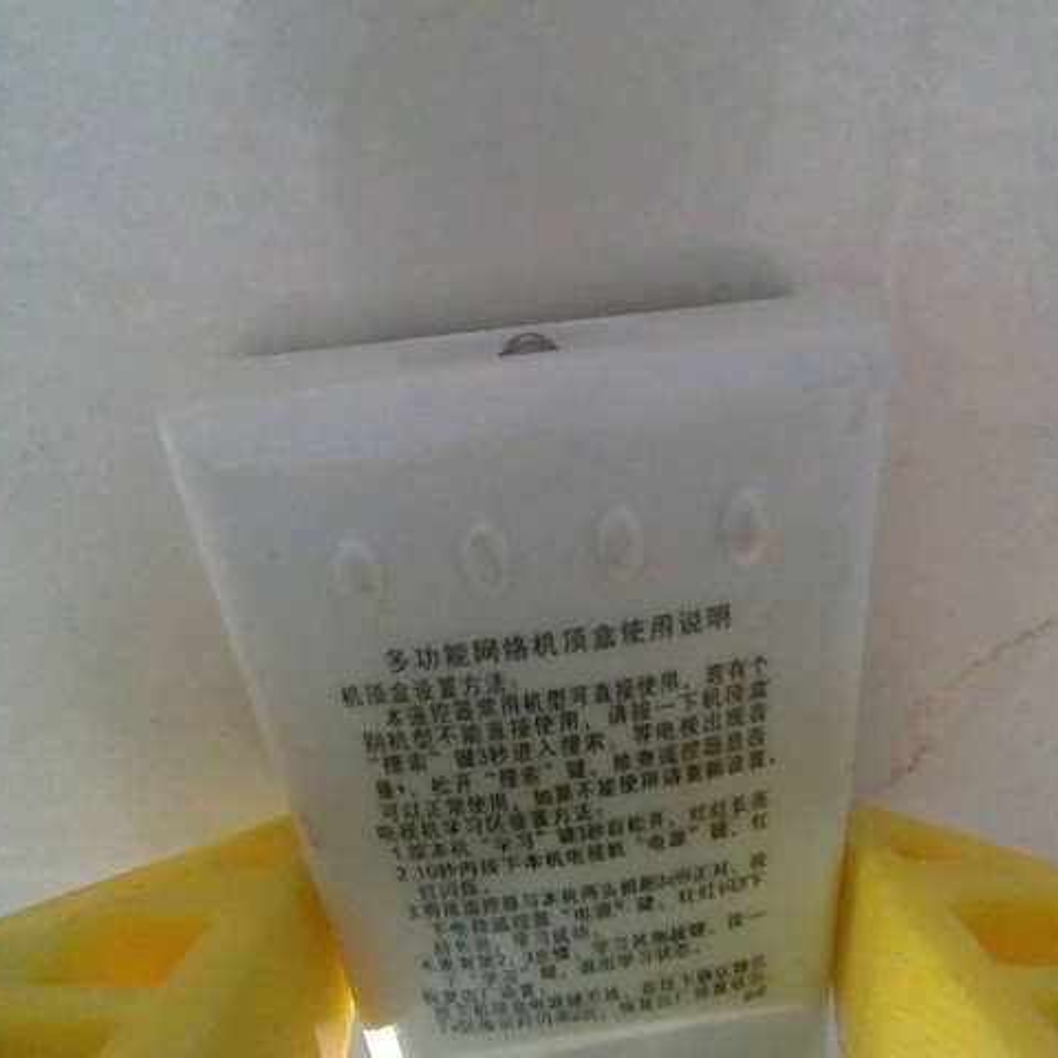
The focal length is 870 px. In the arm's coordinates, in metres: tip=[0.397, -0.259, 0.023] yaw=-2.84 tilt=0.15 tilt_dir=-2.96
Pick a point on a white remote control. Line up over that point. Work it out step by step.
White remote control: at (552, 662)
Going straight down, the gripper lands at: (588, 850)
Error right in the image ≈ -0.005 m
Error up in the image ≈ 0.036 m
Image right, in the arm's axes = (cos(yaw), sin(yaw)) = (cos(-2.84), sin(-2.84)) = (-0.955, -0.297)
Image up, in the arm's axes = (-sin(yaw), cos(yaw)) = (0.297, -0.955)
Move = error right × image right + error up × image up = -0.005 × (-0.955, -0.297) + 0.036 × (0.297, -0.955) = (0.015, -0.033) m
Goal = tip + move = (0.397, -0.259) + (0.015, -0.033) = (0.412, -0.292) m
Distance to move = √(0.015² + (-0.033)²) = 0.036 m
Lined up already (within 0.02 m)? 0.036 ≥ 0.02, so no
